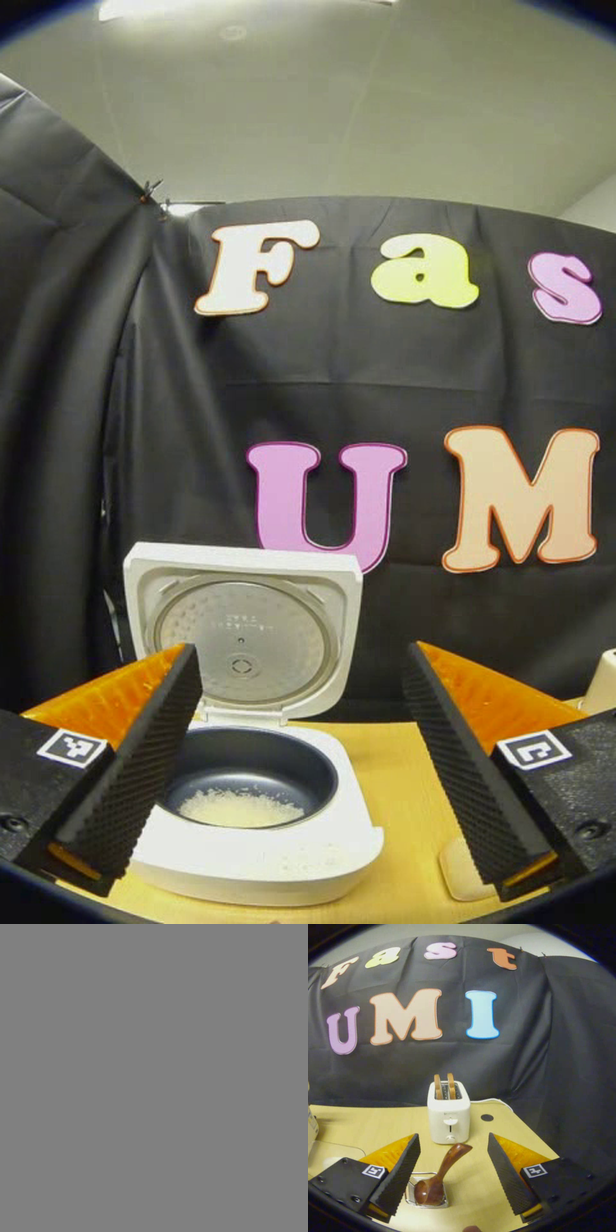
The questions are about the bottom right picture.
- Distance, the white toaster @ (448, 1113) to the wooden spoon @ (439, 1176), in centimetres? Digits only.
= 19.1
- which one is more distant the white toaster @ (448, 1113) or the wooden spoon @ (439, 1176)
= white toaster
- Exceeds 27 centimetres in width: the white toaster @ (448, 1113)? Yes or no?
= No
